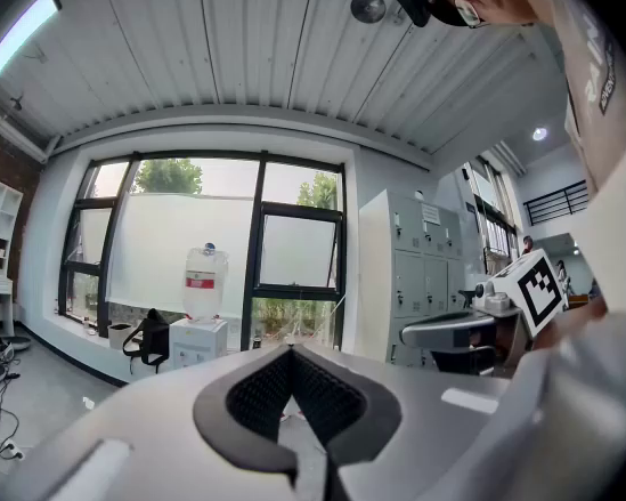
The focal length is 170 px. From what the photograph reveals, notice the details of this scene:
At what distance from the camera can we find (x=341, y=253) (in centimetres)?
180.9

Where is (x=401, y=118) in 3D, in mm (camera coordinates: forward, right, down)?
(1651, 1050, -1527)

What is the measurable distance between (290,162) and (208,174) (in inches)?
37.69

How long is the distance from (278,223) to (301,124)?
1.072m

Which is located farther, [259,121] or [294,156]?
[294,156]

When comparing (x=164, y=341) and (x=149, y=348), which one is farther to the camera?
(x=164, y=341)

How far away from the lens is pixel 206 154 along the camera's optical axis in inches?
65.73

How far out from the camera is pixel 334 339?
166.7 cm

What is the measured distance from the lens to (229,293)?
1.511 metres

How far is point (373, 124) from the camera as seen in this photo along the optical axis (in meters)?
1.792

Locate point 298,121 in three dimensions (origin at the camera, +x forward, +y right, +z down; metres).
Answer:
(1.567, -0.123, -1.337)

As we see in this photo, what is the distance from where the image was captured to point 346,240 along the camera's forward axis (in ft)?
6.037

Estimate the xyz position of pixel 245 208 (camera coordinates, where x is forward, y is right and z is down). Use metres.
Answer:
(1.707, -0.699, -0.454)

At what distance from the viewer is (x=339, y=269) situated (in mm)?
1775

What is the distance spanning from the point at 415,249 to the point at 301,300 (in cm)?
114.7

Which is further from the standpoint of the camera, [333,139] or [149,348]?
[333,139]

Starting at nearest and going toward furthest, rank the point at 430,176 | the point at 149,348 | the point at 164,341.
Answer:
the point at 149,348 → the point at 164,341 → the point at 430,176

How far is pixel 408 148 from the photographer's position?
6.538ft

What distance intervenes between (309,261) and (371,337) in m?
0.954

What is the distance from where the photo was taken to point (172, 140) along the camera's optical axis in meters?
1.406

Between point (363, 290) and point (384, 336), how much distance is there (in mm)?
437

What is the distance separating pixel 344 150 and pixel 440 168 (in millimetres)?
1451

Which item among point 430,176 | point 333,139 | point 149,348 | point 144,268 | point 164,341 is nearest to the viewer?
point 149,348
